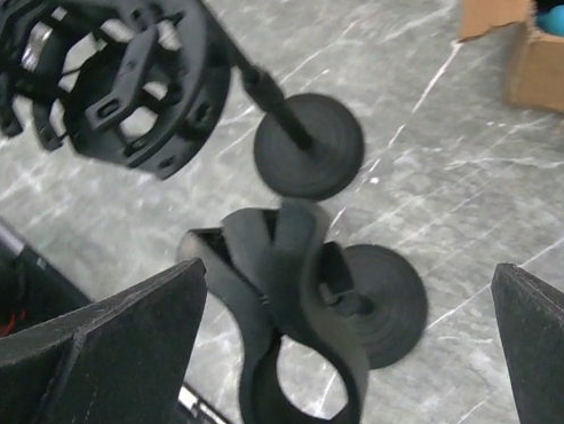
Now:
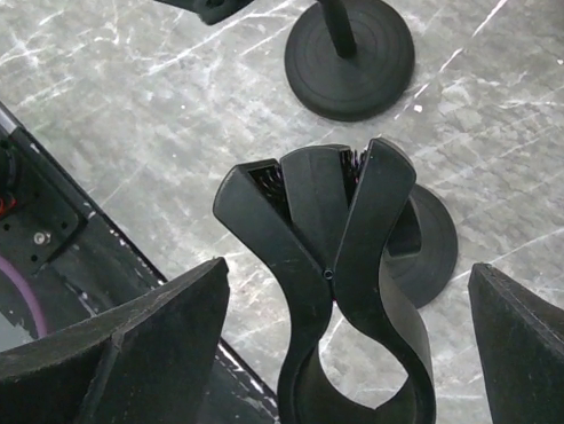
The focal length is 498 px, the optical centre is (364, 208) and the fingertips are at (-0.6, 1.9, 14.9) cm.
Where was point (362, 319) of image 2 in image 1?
[293, 330]
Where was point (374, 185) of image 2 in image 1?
[288, 227]
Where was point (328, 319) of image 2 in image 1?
[275, 340]
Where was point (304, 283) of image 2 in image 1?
[247, 310]
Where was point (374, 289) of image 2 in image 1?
[298, 305]
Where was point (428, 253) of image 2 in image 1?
[400, 306]
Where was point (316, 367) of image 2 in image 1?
[271, 376]
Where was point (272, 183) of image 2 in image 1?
[219, 241]
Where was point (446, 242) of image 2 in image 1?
[414, 293]
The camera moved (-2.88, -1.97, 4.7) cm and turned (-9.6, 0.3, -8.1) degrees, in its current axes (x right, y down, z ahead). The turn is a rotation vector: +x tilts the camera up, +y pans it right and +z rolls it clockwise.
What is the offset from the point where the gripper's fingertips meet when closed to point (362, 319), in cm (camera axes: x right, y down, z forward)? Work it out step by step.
In image 1: (293, 330)
Lens distortion: small
Without the rotation = (293, 330) rotated by (9.6, -0.3, 8.1) degrees = (282, 234)
Disparity in y = 234 − 319 = -85 px
Pixels from centre = 234 − 208 = 26 px
Depth = (focal length × move down − pixels from centre × move ahead) / disparity = (498 × (-1.97) − 26 × 4.7) / (-85) = (-981.06 − 122.2) / (-85) = -1103.26 / (-85) = 13.0 cm
Right of the camera = (x − centre x) × depth / focal length = (362 − 364) × 13.0 / 498 = -0.1 cm
Down from the camera = (y − centre y) × depth / focal length = (319 − 208) × 13.0 / 498 = 2.9 cm
From the fingertips = (right, down, depth) − fingertips = (-0.1, 2.9, 13.0) − (-0.6, 1.9, 14.9) = (0.5, 1.0, -1.9) cm
Between the fingers? yes
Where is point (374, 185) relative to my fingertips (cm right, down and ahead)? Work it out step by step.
In image 1: (288, 227)
Lens distortion: small
Without the rotation = (288, 227) rotated by (9.6, -0.3, 8.1) degrees = (289, 132)
Disparity in x = 289 − 374 = -85 px
Pixels from centre = 289 − 364 = -75 px
Depth = (focal length × move right − pixels from centre × move ahead) / disparity = (498 × (-2.88) − (-75) × 4.7) / (-85) = (-1434.24 − (-352.5)) / (-85) = -1081.74 / (-85) = 12.7 cm
Right of the camera = (x − centre x) × depth / focal length = (374 − 364) × 12.7 / 498 = 0.3 cm
Down from the camera = (y − centre y) × depth / focal length = (185 − 208) × 12.7 / 498 = -0.6 cm
From the fingertips = (right, down, depth) − fingertips = (0.3, -0.6, 12.7) − (-0.6, 1.9, 14.9) = (0.9, -2.5, -2.2) cm
Between the fingers? no
